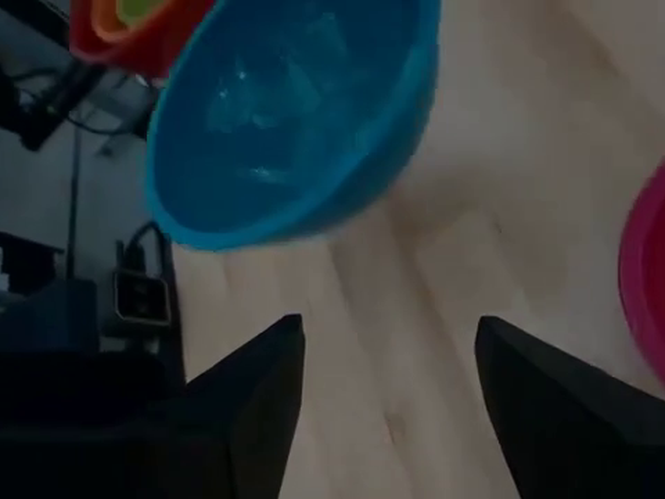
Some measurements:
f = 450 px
distance from camera to the spot at pixel (172,345) (inches):
14.1
distance from camera to the spot at pixel (101,63) (inches):
13.1
distance from camera to the spot at pixel (263,39) (inches):
9.0
distance from camera to the spot at pixel (417,344) (inches):
9.3
